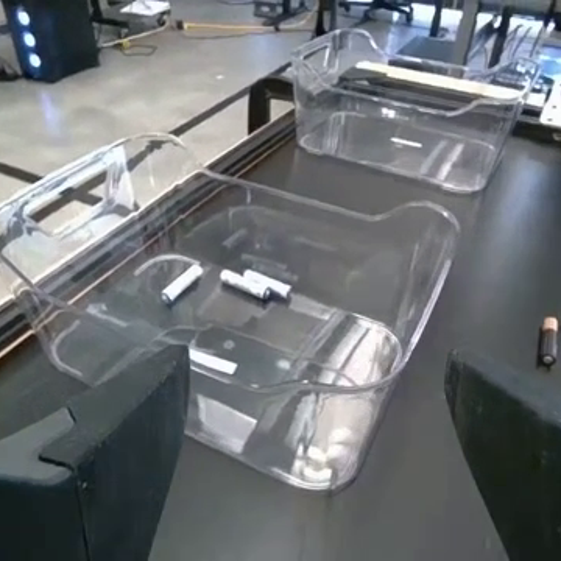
[request] If I'm looking into the lens and want the copper-tipped battery at pixel (547, 329) moved next to the white battery at pixel (184, 281), do I move it to my left or right?
[reply] right
[request] Which way, right or left, should you tell someone standing in front of the camera and facing it to turn so the white battery at pixel (184, 281) is straight ahead?
[reply] right
[request] Say someone nudges the copper-tipped battery at pixel (547, 329) straight toward the middle of the picture. Would it slide left or right?
[reply] left
